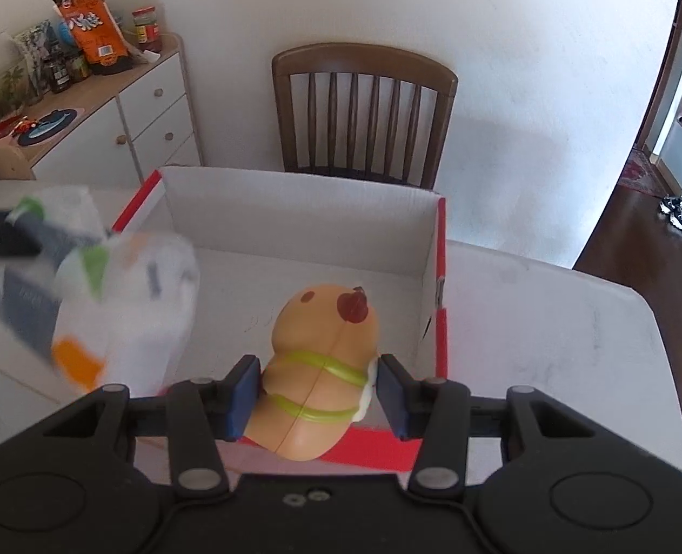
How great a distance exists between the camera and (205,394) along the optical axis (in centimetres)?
9.7

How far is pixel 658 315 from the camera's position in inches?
53.70

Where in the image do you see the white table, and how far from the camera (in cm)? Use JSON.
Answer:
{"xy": [545, 311], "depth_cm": 39.3}

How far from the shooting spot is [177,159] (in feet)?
3.454

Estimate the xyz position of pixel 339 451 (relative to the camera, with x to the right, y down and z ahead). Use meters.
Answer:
(0.000, 0.119, 0.256)

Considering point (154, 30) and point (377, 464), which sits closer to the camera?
point (377, 464)

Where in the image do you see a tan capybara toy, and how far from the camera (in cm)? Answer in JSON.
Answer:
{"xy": [323, 365], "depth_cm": 13.1}

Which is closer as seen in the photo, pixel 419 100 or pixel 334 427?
pixel 334 427

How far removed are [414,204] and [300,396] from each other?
0.252 metres

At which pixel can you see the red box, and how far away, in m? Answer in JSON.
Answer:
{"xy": [440, 279], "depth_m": 0.280}

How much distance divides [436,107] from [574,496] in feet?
3.150

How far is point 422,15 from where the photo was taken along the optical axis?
783 mm

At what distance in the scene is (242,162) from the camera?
1.210 metres

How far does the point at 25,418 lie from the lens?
286 mm

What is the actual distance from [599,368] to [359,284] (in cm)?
27.2

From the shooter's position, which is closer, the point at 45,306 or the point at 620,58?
the point at 45,306

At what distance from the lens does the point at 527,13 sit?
2.332 feet

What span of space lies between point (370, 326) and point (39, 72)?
1.077m

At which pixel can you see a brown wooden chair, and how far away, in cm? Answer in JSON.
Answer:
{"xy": [364, 111], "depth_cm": 99.1}

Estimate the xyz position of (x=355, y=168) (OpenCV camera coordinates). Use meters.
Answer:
(0.042, -0.304, 1.107)

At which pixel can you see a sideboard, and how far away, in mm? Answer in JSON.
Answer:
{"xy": [113, 117], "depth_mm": 737}

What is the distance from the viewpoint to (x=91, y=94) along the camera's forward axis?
0.722 m
